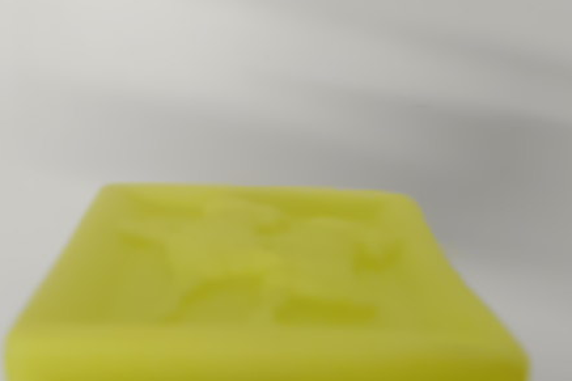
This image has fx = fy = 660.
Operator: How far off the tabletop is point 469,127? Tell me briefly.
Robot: It's 0.0 centimetres up.
